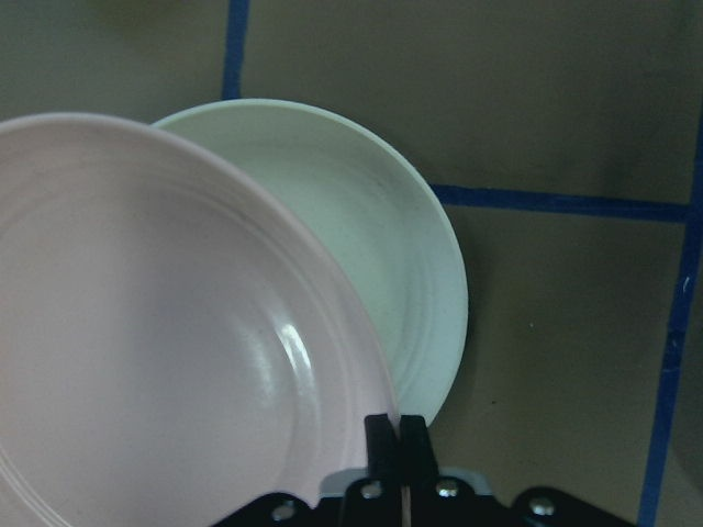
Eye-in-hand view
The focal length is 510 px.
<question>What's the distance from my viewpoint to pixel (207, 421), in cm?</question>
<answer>19.6 centimeters or so.</answer>
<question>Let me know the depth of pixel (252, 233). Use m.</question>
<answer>0.184 meters.</answer>
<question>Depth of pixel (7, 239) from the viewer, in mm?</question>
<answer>I'd say 183 millimeters.</answer>
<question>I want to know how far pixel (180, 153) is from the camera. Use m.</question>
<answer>It's roughly 0.171 meters from the lens.</answer>
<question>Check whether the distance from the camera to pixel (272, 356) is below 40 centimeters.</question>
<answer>yes</answer>
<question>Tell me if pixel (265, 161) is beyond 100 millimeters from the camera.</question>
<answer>yes</answer>
